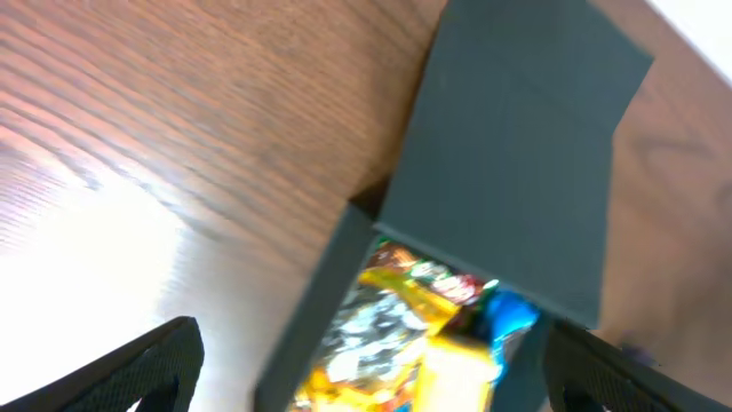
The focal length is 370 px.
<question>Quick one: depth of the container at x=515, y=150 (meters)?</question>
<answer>0.280</answer>
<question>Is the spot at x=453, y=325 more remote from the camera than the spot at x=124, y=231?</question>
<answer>Yes.</answer>
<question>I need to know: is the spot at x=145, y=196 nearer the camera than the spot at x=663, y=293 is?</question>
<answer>Yes.</answer>
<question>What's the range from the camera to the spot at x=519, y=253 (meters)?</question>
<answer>0.261</answer>
